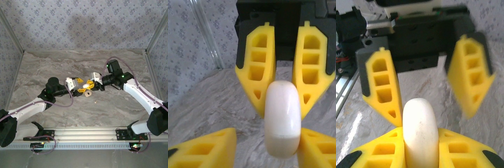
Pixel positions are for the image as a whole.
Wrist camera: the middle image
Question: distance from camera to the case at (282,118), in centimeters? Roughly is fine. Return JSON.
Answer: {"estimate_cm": 7}

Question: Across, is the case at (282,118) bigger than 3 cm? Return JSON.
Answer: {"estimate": false}

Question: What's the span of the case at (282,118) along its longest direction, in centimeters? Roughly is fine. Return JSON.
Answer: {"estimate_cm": 4}

